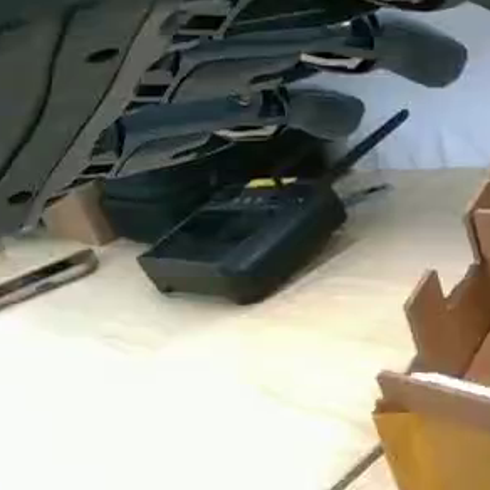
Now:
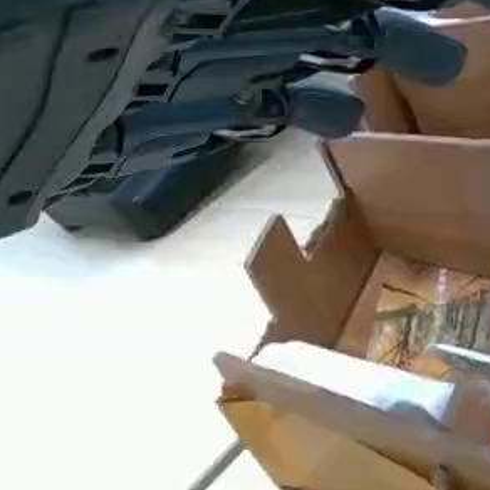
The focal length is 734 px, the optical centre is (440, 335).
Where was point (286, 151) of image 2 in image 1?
[373, 233]
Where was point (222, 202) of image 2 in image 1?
[315, 275]
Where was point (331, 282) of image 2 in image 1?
[464, 330]
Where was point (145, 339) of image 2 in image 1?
[253, 384]
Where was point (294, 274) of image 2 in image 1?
[438, 319]
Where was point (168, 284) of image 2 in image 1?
[270, 341]
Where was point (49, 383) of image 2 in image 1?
[163, 415]
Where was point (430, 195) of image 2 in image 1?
out of view
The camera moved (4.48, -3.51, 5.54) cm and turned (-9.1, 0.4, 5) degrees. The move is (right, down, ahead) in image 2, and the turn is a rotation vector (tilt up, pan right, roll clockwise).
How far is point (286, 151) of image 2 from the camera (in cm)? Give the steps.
Same point in image 1: (373, 233)
Lens distortion: small
Without the rotation = (373, 233) rotated by (9.1, -0.4, -5) degrees = (351, 117)
Shift in x = 351 - 286 = 65 px
Pixels from centre = 351 - 440 = -89 px
Depth = (focal length * move right - pixels from centre * move ahead) / shift = (734 * 4.48 - (-89) * 5.54) / 65 = (3288.32 - (-493.06)) / 65 = 3781.38 / 65 = 58.2 cm
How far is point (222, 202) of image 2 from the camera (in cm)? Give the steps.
Same point in image 1: (315, 275)
Lens distortion: small
Without the rotation = (315, 275) rotated by (9.1, -0.4, -5) degrees = (296, 167)
Shift in x = 296 - 222 = 74 px
Pixels from centre = 296 - 440 = -144 px
Depth = (focal length * move right - pixels from centre * move ahead) / shift = (734 * 4.48 - (-144) * 5.54) / 74 = (3288.32 - (-797.76)) / 74 = 4086.08 / 74 = 55.2 cm
